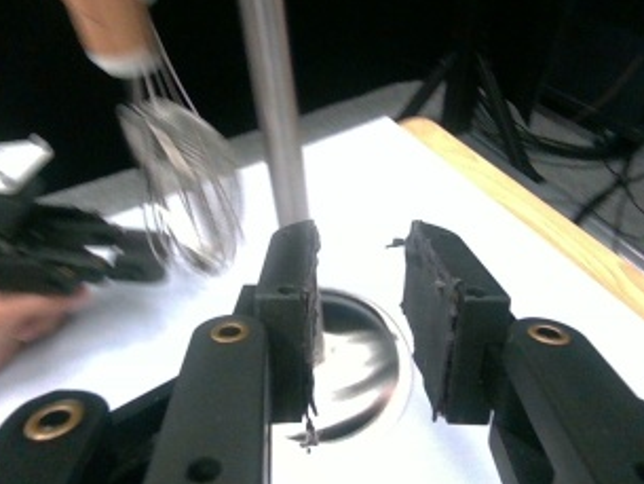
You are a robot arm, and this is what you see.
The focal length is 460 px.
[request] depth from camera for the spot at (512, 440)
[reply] It's roughly 2.7 in from the lens.
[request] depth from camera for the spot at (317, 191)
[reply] It's roughly 20.0 in from the lens.
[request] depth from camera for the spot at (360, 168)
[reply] It's roughly 20.9 in from the lens.
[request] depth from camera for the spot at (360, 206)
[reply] It's roughly 19.1 in from the lens.
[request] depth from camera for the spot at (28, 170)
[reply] It's roughly 11.8 in from the lens.
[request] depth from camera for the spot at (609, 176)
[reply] It's roughly 56.4 in from the lens.
